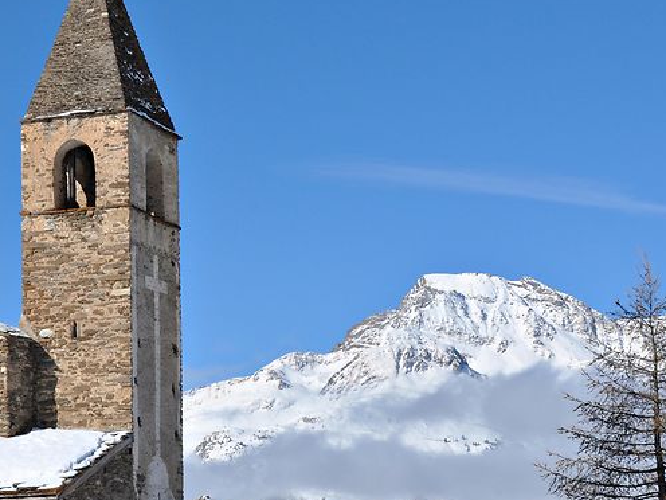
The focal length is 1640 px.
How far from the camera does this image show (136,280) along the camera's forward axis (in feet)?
130

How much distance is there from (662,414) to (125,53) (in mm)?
16221

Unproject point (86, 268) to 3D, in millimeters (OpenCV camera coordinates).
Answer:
(-6004, 441, 39674)

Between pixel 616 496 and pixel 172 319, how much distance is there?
466 inches

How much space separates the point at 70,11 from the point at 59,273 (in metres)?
7.49

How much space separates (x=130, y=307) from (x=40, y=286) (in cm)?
243

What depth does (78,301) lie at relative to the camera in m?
39.5

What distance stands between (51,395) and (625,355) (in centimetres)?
1374

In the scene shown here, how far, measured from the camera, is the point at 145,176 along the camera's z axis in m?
41.3

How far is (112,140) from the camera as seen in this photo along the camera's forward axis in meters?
40.2

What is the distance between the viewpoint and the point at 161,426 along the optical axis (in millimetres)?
40338

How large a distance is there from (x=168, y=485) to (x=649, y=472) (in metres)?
11.5

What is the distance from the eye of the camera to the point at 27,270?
132ft

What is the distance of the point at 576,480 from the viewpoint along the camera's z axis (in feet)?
125

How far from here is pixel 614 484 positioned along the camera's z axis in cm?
3830

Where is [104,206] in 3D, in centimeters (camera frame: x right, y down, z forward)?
(-560, -107, 3985)

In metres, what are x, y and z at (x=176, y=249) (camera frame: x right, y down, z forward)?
(-4.04, -0.02, 42.08)

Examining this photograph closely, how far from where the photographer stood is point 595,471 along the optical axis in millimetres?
38346
